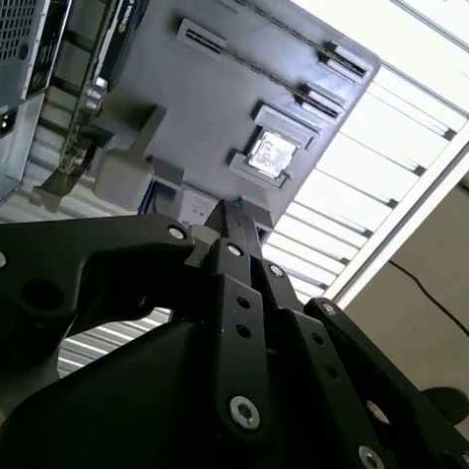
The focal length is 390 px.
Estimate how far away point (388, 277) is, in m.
1.432
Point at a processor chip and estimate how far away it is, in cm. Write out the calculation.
Location: (273, 152)
Opposite edges: (254, 146), (289, 163)
Apparent size = sqrt((289 - 254)^2 + (163 - 146)^2) = 39 px
Physical size ≈ 3.5 cm
Distance = focal length * physical size / apparent size = 390 * 3.5 / 39 = 35.0 cm
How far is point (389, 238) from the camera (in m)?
0.412
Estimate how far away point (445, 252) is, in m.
1.374
